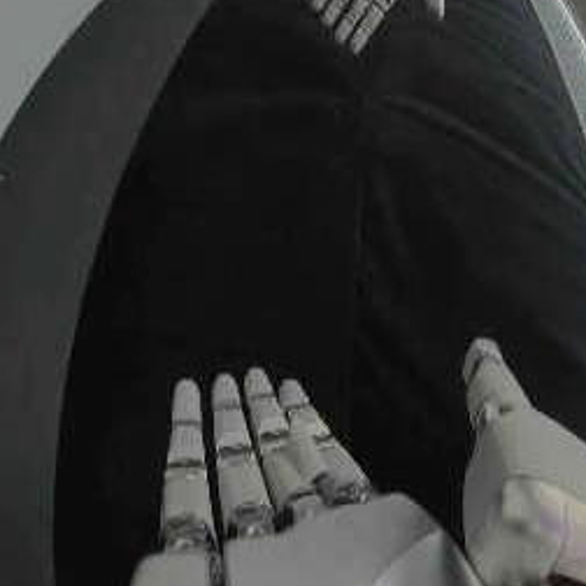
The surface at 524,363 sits 70.7 cm from the camera.
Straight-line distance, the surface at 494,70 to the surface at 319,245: 122.5 cm.
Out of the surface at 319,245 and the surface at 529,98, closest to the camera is the surface at 319,245.
